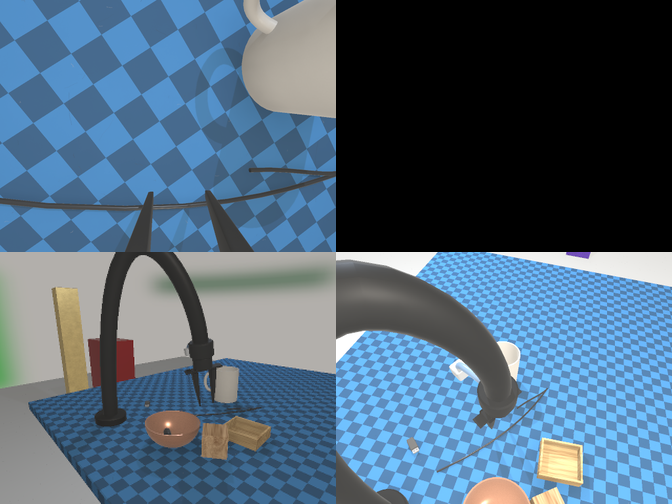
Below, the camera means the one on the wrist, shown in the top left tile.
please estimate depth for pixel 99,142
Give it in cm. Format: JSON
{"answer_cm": 16.2}
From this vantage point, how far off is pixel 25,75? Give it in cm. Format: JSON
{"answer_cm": 14.6}
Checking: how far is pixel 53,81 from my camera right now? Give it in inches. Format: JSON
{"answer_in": 5.9}
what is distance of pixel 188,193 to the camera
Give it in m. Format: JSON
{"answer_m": 0.183}
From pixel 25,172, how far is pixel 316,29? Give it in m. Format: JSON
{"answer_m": 0.209}
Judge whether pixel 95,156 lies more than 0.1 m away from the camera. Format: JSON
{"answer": true}
